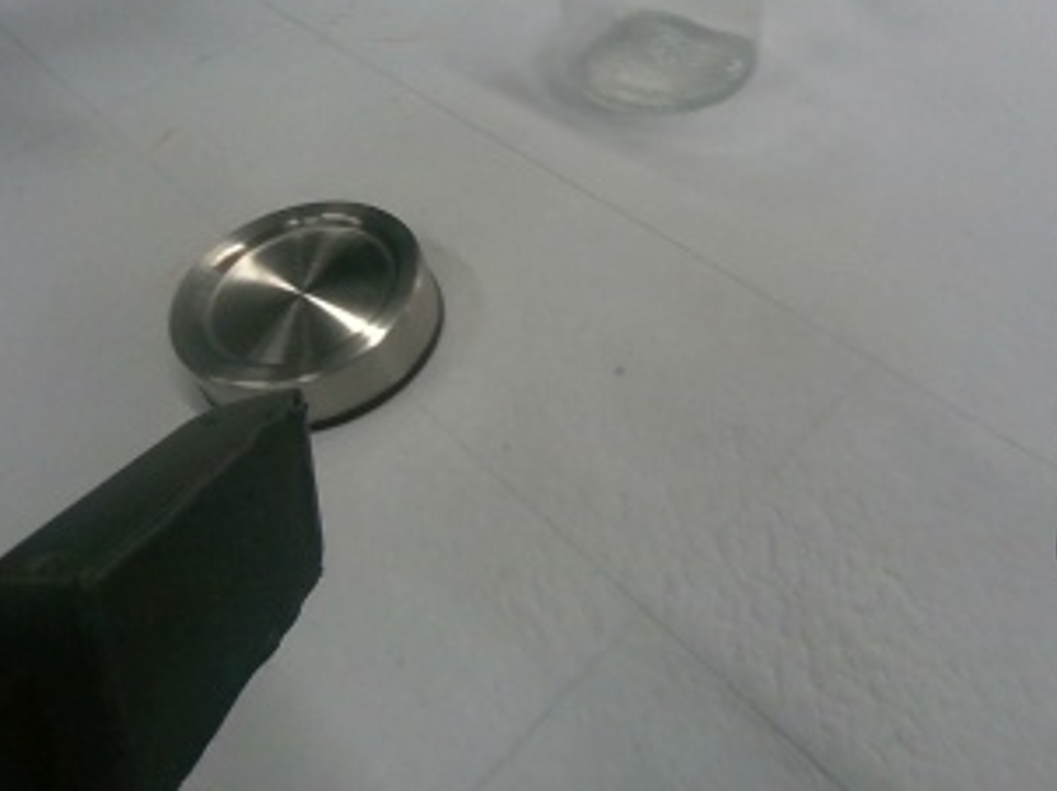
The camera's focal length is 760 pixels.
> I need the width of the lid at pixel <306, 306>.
0.067 m.
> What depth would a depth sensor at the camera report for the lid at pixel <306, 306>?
0.209 m.
